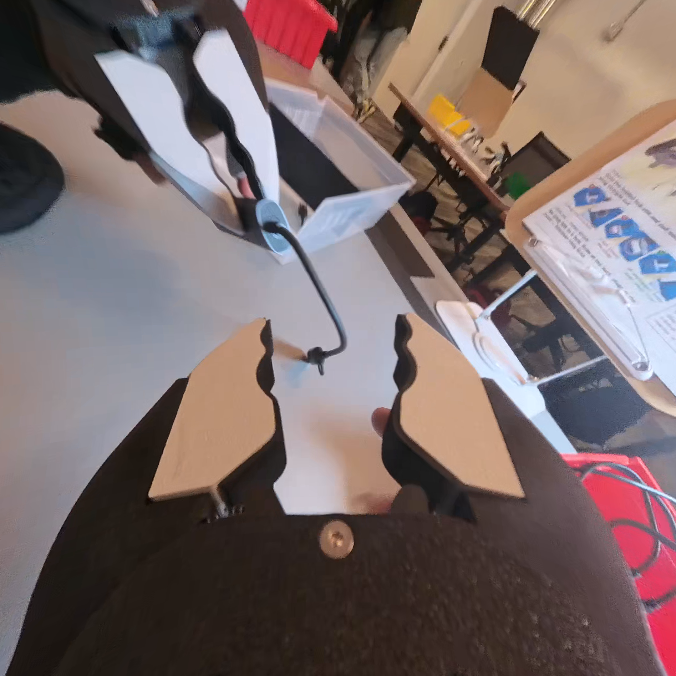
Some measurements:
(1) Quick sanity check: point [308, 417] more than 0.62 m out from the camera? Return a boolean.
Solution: false
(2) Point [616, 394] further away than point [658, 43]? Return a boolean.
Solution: false
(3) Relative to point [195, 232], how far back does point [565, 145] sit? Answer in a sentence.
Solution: Along the depth axis, point [565, 145] lies beyond point [195, 232] by 3.24 m.
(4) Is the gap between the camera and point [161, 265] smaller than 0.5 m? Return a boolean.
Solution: true
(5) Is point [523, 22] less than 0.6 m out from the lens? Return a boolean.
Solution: false
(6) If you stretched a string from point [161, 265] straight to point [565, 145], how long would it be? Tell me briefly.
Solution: Straight-line distance, point [161, 265] to point [565, 145]: 4.98 m.
